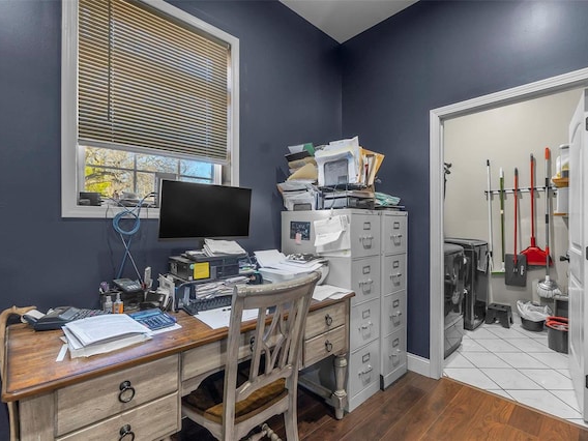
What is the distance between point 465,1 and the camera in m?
2.36

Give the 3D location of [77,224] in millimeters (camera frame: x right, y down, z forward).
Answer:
(-1125, 19, 1652)

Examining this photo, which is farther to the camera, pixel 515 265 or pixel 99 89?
pixel 515 265

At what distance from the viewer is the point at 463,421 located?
75.9 inches

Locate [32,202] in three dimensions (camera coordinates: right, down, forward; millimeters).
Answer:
(-1251, -87, 1532)

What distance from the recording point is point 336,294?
1.95m

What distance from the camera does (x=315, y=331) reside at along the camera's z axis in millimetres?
1785

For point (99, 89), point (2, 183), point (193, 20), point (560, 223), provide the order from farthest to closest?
1. point (560, 223)
2. point (193, 20)
3. point (99, 89)
4. point (2, 183)

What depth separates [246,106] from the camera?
2390mm

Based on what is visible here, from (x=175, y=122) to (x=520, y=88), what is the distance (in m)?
2.34

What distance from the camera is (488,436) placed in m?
1.78

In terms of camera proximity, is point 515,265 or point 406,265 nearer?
point 406,265

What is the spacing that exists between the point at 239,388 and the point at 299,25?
290 cm

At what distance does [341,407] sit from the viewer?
1.96 metres

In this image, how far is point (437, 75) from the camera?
8.23 feet

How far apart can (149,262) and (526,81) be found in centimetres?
274

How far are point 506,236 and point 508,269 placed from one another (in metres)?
0.44

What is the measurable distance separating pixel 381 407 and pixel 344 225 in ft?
4.21

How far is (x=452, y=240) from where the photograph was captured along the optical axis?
3.67m

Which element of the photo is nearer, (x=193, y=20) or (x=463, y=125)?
(x=193, y=20)

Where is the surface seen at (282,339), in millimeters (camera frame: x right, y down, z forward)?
(-53, 544, 1422)

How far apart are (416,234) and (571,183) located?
3.83ft

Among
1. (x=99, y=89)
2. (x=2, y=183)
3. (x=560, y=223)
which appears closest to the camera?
(x=2, y=183)
